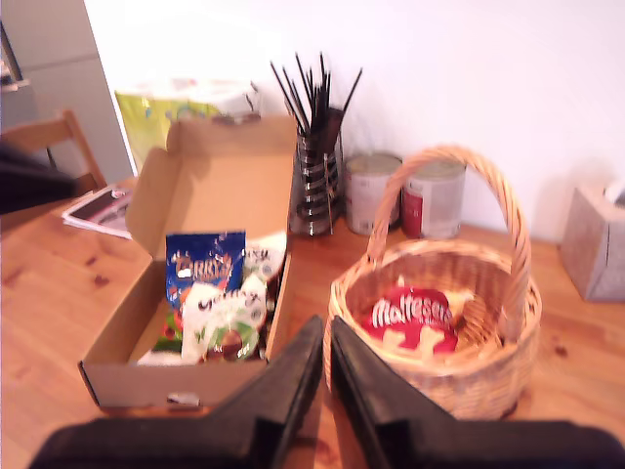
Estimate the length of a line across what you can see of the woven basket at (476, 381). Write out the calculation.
Real span ≈ 18.4 cm
Edges: (360, 260), (540, 301)
Span in pixels = √((540 − 360)² + (301 − 260)²) = 185 px
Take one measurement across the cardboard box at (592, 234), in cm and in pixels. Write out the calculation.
Real span ≈ 14.7 cm
Edges: (592, 188), (592, 299)
Span in pixels = 299 − 188 = 111 px
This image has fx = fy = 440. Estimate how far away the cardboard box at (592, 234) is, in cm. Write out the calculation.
Depth = focal length × real span / span in pixels = 440 × 14.7 / 111 = 58.3 cm
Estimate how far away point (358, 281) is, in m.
0.474
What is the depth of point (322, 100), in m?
0.714
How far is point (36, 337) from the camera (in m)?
0.611
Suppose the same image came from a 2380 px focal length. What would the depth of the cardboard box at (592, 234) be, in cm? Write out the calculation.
Depth = focal length × real span / span in pixels = 2380 × 14.7 / 111 = 315.2 cm
